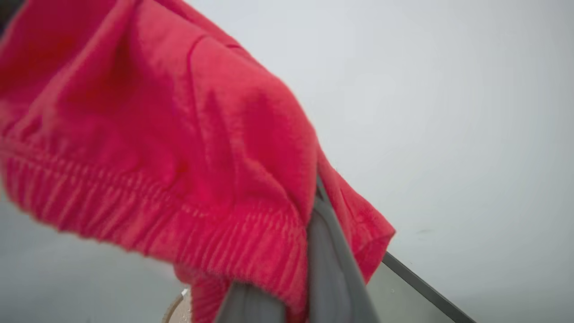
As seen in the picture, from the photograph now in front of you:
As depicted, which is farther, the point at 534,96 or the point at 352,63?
the point at 352,63

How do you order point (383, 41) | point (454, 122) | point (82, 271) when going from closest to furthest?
point (454, 122), point (383, 41), point (82, 271)

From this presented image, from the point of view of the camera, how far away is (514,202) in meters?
0.358

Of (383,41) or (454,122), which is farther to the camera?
(383,41)

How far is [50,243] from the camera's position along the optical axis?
551 millimetres

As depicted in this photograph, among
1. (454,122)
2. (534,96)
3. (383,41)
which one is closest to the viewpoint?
(534,96)

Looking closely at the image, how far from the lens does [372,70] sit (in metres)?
0.494

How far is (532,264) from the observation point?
0.358m

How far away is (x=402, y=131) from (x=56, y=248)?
899 millimetres

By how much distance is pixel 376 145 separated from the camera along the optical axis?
1.772ft

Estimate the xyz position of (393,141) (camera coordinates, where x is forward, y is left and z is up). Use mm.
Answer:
(504, -241, 43)

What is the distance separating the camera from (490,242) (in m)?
0.403

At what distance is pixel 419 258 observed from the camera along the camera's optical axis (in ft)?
1.752

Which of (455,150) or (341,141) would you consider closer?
(455,150)

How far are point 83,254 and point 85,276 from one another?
0.067 m

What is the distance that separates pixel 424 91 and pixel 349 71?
0.182m

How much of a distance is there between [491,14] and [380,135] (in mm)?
279

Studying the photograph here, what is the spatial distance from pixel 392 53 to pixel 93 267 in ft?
2.788

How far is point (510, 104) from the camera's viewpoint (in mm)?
328

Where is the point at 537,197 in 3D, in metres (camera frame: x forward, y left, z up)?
(0.332, -0.393, -0.058)

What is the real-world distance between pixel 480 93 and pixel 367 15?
271 mm

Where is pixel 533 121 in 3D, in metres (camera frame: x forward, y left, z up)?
(0.313, -0.363, 0.058)

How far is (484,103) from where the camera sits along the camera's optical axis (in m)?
0.355
